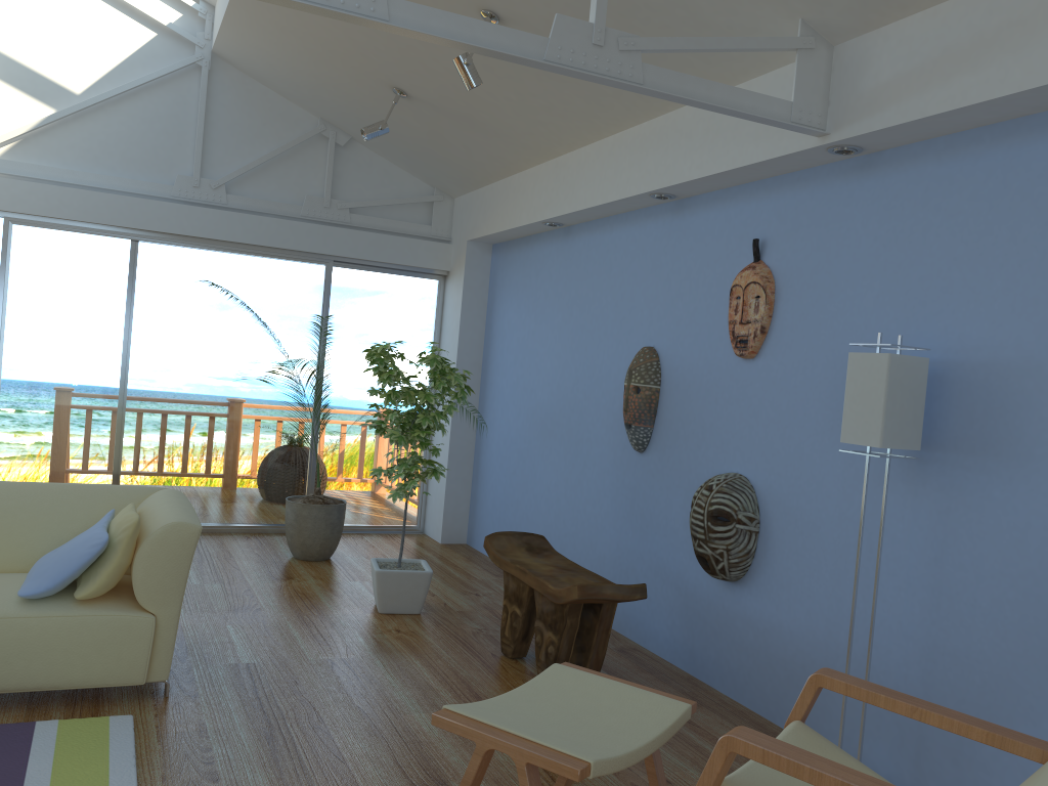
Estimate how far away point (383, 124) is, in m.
5.302
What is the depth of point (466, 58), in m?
4.034
